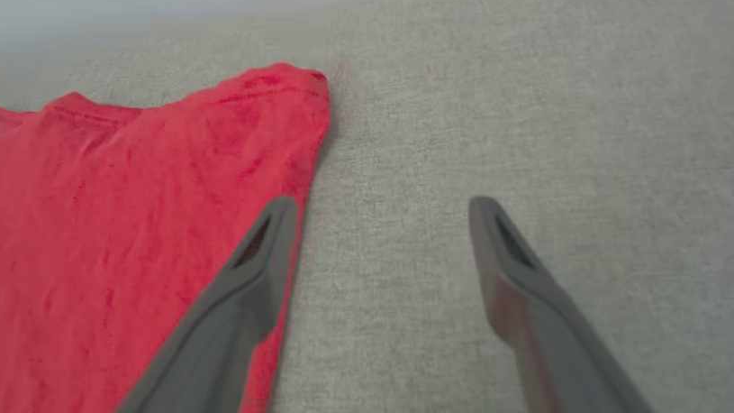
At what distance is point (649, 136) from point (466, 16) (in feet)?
0.39

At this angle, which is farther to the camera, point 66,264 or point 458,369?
point 66,264

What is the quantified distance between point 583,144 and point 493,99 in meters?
0.05

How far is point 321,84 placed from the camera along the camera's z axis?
222 millimetres

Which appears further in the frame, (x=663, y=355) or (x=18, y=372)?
(x=18, y=372)

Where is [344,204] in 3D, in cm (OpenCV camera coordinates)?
(-1.0, -0.1, 20.1)

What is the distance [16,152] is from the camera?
0.803 ft

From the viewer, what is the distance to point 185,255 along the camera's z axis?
20.4cm

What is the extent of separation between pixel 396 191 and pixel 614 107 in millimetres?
111

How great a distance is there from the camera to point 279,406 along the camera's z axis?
170mm

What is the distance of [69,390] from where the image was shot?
18.7cm

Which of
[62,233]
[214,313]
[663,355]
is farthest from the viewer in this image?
[62,233]

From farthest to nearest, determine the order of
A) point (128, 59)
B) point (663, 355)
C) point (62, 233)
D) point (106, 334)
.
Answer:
point (128, 59), point (62, 233), point (106, 334), point (663, 355)

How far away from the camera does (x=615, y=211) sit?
18.0 cm

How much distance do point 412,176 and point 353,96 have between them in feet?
0.20

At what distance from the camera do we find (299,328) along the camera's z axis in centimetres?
18.1

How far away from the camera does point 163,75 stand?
268 mm

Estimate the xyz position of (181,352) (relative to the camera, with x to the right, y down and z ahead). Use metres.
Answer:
(-0.029, 0.022, 0.070)

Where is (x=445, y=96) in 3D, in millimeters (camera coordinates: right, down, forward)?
(40, -57, 221)

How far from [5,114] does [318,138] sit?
0.21 metres

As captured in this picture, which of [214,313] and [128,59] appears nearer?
[214,313]

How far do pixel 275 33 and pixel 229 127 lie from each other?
8.1cm

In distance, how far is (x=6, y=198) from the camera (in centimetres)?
23.8
